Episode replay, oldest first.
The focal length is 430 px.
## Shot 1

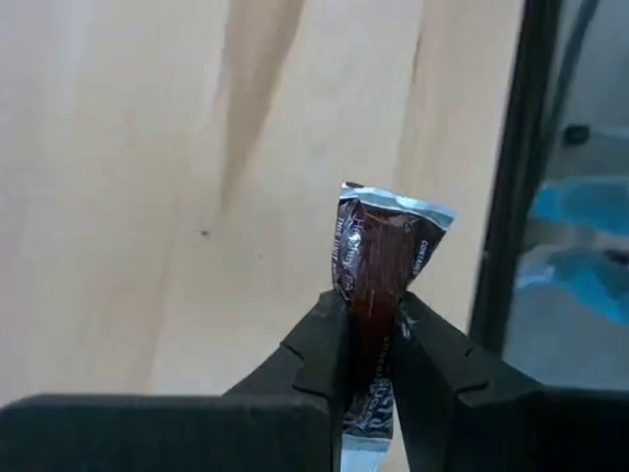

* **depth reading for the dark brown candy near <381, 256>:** 99 mm
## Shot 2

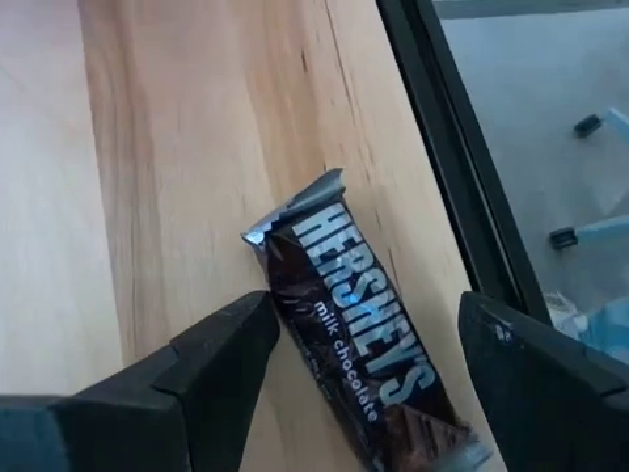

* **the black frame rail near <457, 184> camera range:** 131 mm
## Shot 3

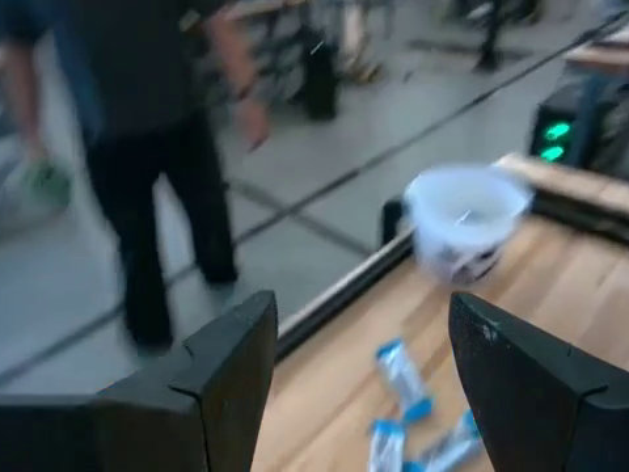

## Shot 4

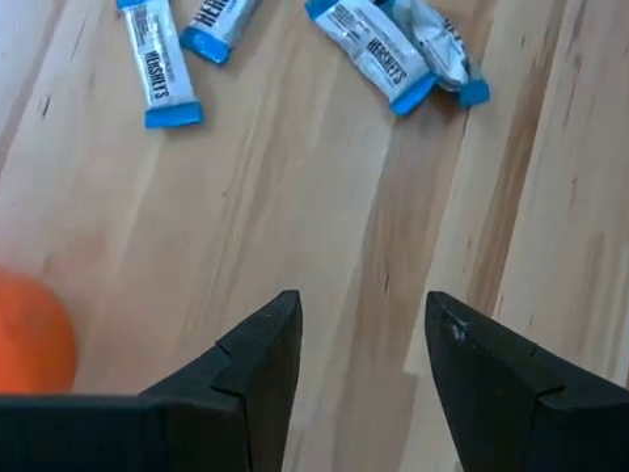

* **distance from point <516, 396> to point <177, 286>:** 223 mm
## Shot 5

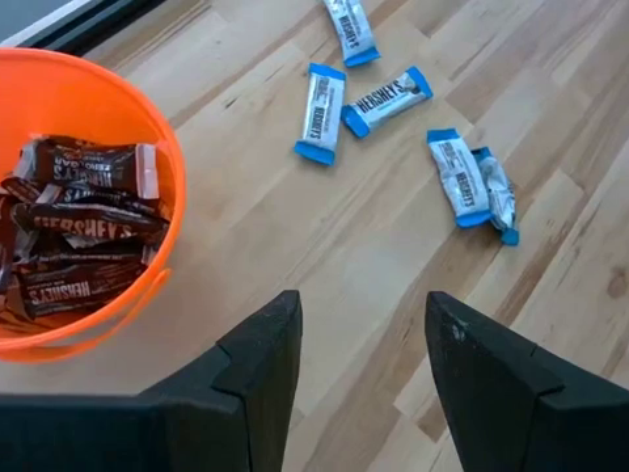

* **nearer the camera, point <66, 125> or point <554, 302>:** Point <66, 125>
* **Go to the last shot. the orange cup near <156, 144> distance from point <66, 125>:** 61 mm
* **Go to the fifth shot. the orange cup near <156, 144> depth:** 241 mm
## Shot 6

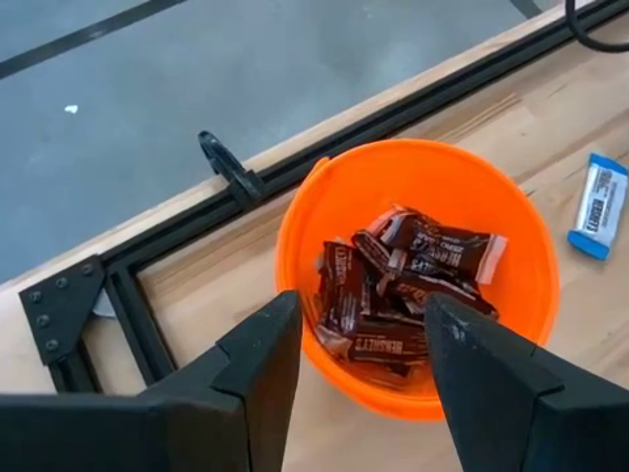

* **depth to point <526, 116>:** 385 mm
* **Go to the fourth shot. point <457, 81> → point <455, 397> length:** 213 mm
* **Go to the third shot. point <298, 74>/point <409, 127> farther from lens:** Point <298, 74>
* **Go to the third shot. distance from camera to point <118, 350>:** 1685 mm
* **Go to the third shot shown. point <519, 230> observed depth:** 659 mm
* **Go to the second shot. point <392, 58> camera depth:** 139 mm
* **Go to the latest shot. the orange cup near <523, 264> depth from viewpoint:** 240 mm
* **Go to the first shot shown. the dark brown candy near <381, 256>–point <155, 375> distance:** 122 mm
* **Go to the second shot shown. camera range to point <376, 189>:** 126 mm
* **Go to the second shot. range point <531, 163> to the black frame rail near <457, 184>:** 1041 mm
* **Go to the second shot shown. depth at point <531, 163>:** 1033 mm
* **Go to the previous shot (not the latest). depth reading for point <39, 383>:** 277 mm
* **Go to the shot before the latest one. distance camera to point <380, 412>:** 312 mm
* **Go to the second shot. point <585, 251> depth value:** 990 mm
